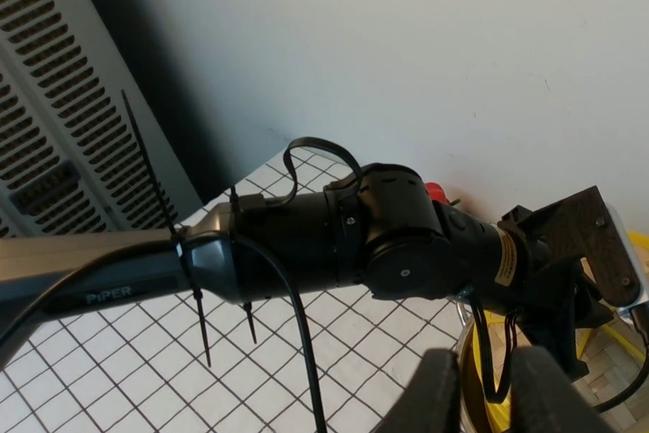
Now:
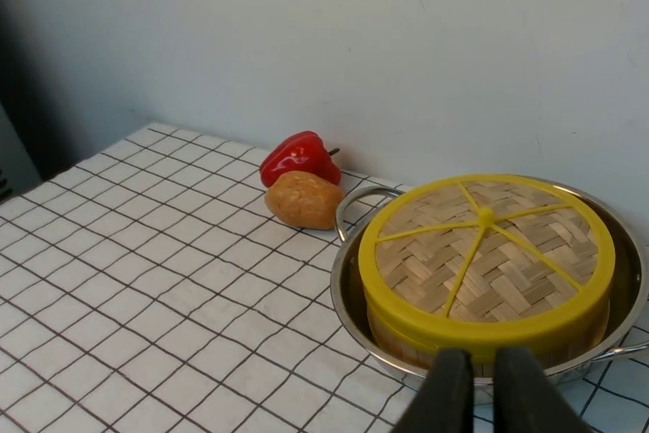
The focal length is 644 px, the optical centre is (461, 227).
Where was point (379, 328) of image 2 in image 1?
[496, 431]
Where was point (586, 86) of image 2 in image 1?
out of view
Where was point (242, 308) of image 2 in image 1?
[372, 368]
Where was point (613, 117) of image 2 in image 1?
out of view
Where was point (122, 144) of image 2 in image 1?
[264, 170]
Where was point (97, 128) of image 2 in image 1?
[240, 139]
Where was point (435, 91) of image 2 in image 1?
[557, 164]
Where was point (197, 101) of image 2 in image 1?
[330, 134]
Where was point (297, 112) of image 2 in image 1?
[422, 159]
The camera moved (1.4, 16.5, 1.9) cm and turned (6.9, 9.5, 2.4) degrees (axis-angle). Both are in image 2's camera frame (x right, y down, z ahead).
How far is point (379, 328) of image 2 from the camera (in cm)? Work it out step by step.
Match in image 1: (496, 431)
Lens distortion: small
Without the rotation = (496, 431) rotated by (-6.9, -9.5, -2.4) degrees = (399, 522)
Disparity in y = 522 - 328 = 194 px
Pixels from centre = 522 - 227 = 295 px
Depth = (focal length * move down - pixels from centre * move ahead) / disparity = (644 * 16.5 - 295 * 1.9) / 194 = (10626 - 560.5) / 194 = 10065.5 / 194 = 51.9 cm
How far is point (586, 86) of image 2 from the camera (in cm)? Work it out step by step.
Match in image 1: out of view, so can't triangulate
Estimated depth: about 62.5 cm
